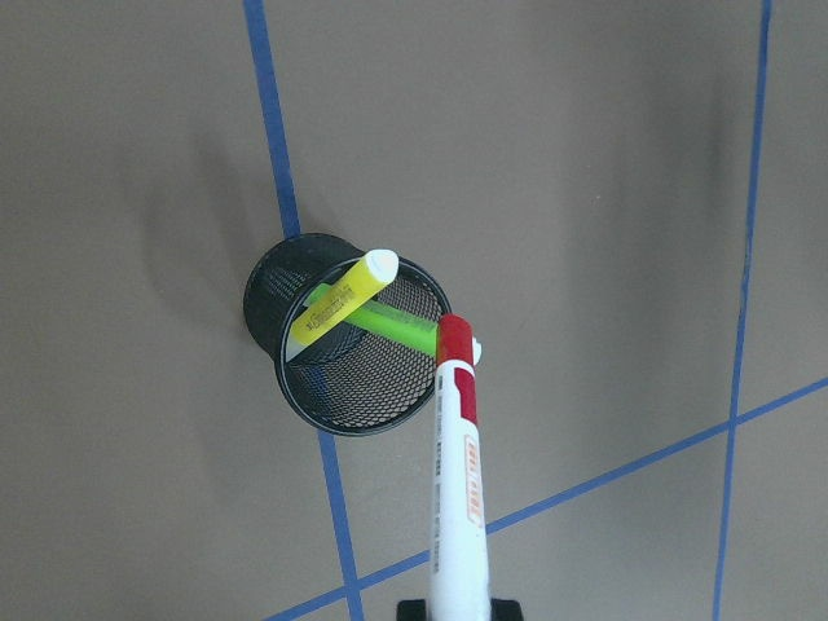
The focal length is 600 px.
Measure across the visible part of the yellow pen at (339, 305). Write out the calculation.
Actual size ≈ 1.6 cm
Endpoints: (327, 290), (347, 315)
Size in the image = √((347 - 327)² + (315 - 290)²) = 32 px
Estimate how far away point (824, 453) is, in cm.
66.8
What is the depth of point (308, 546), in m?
0.410
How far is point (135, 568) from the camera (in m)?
0.361
